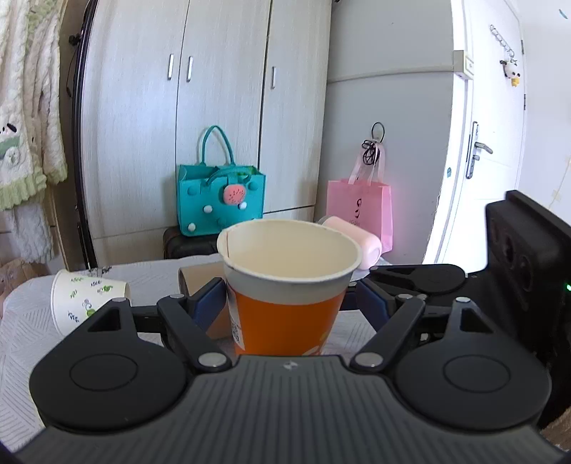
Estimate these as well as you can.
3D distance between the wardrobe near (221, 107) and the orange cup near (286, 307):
37.9 in
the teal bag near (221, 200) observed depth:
32.7 in
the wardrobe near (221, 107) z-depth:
36.4 in
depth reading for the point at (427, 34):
26.9 in
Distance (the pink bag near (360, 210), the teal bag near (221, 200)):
21.0 in
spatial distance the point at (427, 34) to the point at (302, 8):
23.4 in
